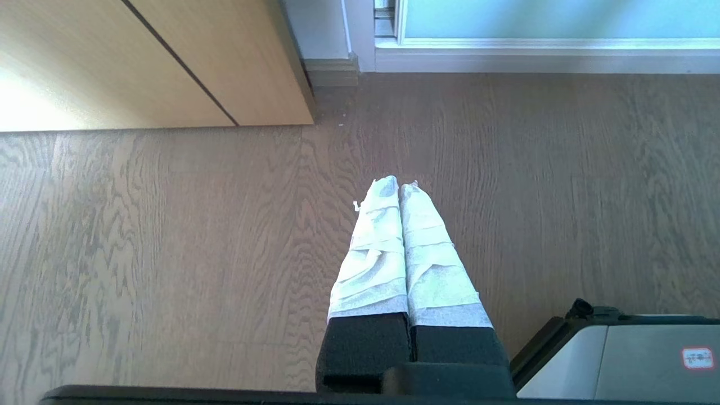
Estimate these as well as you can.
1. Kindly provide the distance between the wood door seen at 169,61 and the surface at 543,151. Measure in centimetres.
Somewhere around 66.9 centimetres.
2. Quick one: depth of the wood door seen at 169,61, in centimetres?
It's 51.7 centimetres away.
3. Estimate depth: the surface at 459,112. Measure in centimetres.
It's roughly 74.1 centimetres from the lens.
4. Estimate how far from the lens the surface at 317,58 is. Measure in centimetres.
Around 69.7 centimetres.
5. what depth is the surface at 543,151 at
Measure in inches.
Roughly 28.2 inches.
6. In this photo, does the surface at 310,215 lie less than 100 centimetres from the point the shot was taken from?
Yes
